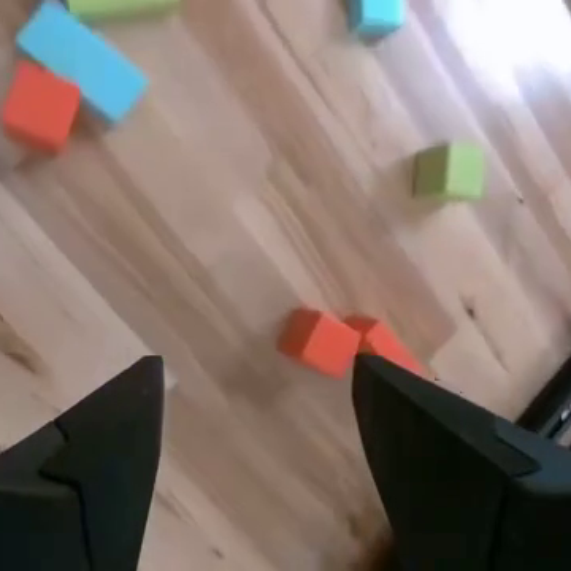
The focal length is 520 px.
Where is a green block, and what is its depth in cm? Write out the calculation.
Location: (451, 164)
Endpoints: (449, 143), (449, 199)
Size in pixels = 199 - 143 = 56 px
Physical size ≈ 3.3 cm
Depth = focal length · physical size / size in pixels = 520 · 3.3 / 56 = 30.6 cm
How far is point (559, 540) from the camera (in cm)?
5.2
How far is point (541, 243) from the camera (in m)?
0.38
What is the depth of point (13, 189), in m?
0.26
